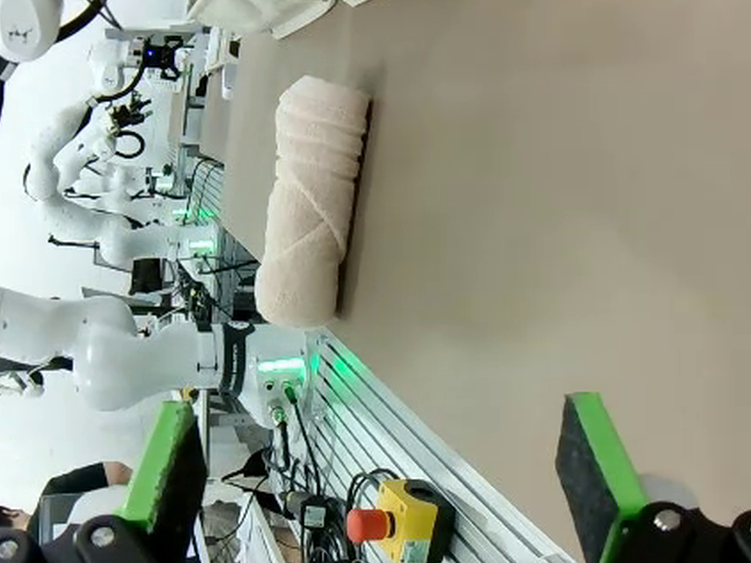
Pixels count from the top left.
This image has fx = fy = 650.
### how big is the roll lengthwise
209 mm

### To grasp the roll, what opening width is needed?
75 mm

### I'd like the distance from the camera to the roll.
537 mm

